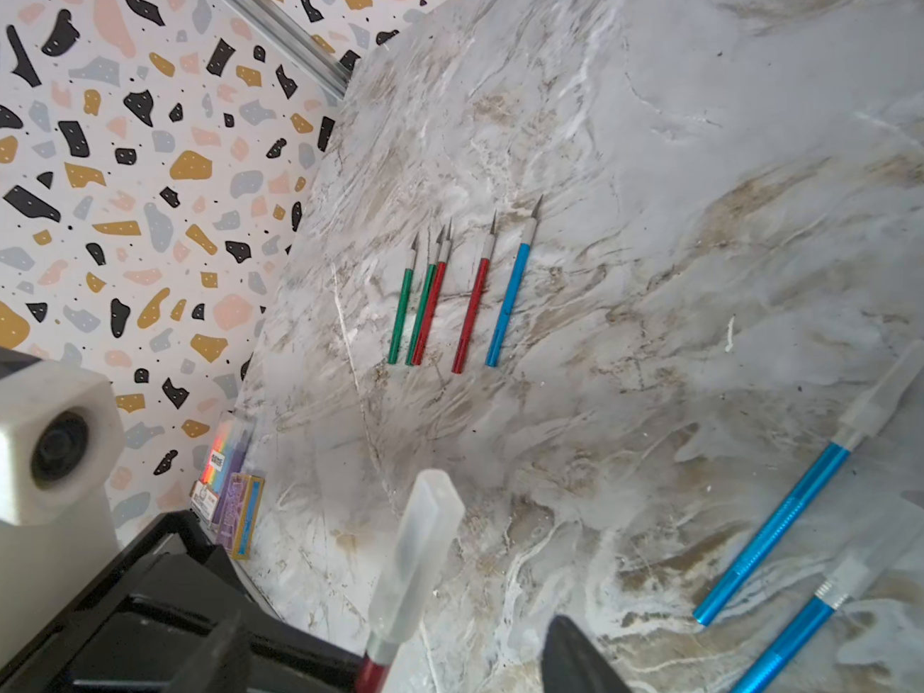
Along the approach direction, how far is the translucent whitish cap located at (870, 409) past the fingertips? I need it in m. Round it. Answer: approximately 0.11 metres
Looking at the gripper, is the translucent whitish cap located at (870, 409) off to its left or its right? Answer: right
Please check if the fingers are aligned to the translucent white cap located at (436, 509) within 0.01 metres. (Y/N) Answer: N
